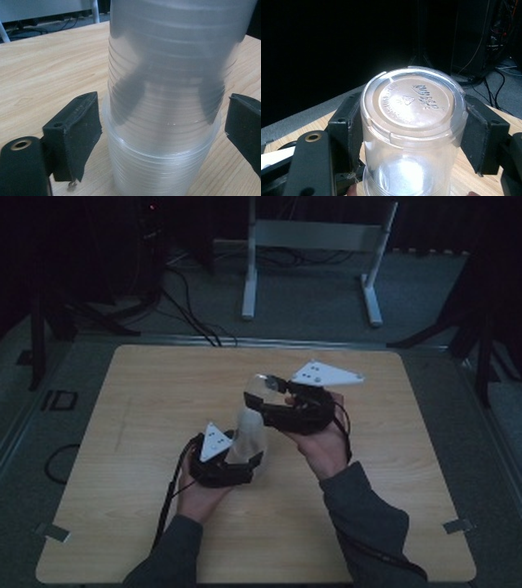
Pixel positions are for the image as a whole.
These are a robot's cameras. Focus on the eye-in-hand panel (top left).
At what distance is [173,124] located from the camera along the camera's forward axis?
7.6 cm

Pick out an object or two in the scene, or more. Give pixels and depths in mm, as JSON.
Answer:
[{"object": "bottom cup", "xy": [159, 163], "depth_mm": 85}]

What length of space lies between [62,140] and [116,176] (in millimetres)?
86

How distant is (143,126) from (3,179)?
50mm

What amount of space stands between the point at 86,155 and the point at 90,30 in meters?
0.386

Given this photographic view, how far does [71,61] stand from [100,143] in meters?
0.180

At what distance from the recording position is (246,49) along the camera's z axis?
363 mm

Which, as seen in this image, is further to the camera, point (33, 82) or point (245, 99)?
point (33, 82)

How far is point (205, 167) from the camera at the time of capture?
0.563 ft

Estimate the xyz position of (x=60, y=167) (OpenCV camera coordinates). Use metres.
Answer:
(-0.027, 0.027, 0.071)

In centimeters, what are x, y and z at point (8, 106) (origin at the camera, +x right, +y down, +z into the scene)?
(-15.3, 1.1, 23.5)

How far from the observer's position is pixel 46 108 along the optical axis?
23.3 centimetres

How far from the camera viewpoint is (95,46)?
1.170ft

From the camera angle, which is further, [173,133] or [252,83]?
[252,83]

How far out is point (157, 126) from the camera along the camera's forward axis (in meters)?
0.077

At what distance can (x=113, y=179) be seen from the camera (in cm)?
16.4

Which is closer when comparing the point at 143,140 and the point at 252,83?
the point at 143,140

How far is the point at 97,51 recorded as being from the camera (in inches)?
13.46
